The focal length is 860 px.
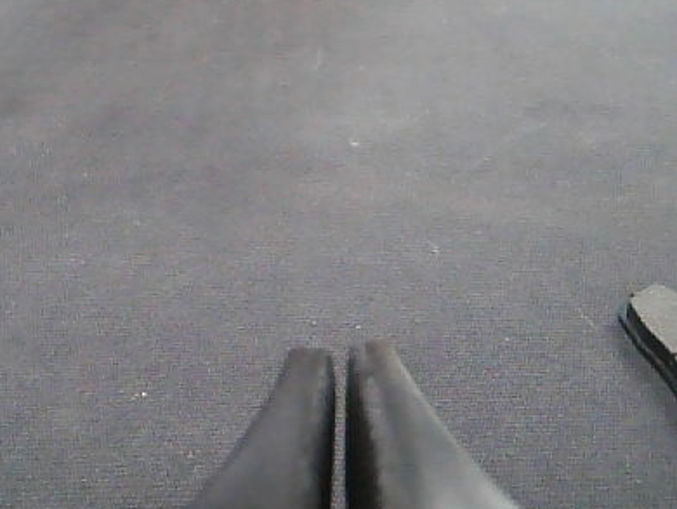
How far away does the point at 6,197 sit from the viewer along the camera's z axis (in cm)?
50.7

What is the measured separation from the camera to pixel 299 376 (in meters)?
0.112

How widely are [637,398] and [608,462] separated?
0.040 meters

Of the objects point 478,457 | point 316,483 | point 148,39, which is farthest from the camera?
point 148,39

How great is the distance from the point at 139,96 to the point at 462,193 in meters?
0.273

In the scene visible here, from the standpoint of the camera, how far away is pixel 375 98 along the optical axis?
2.097 feet

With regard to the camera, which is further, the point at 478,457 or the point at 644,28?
the point at 644,28

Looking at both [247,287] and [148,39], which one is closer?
[247,287]

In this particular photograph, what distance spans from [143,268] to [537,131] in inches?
11.47

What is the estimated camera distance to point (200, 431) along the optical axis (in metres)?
0.345

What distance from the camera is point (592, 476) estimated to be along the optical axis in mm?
326

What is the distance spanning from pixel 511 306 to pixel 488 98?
0.882ft

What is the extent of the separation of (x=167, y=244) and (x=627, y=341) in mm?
238

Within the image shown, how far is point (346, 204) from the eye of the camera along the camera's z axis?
49.7 cm

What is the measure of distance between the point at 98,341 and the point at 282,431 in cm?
31.3

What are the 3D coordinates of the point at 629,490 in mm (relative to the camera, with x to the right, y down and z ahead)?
(106, 85, 320)

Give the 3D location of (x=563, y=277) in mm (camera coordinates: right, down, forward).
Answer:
(113, 11, 434)

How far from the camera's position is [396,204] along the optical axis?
0.497 m

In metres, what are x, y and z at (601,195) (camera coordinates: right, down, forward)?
(0.156, -0.035, 0.507)

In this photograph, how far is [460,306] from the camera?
41.3 centimetres

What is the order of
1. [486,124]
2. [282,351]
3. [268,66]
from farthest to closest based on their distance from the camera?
[268,66]
[486,124]
[282,351]

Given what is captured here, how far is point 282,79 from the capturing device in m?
0.673

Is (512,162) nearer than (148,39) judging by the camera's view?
Yes
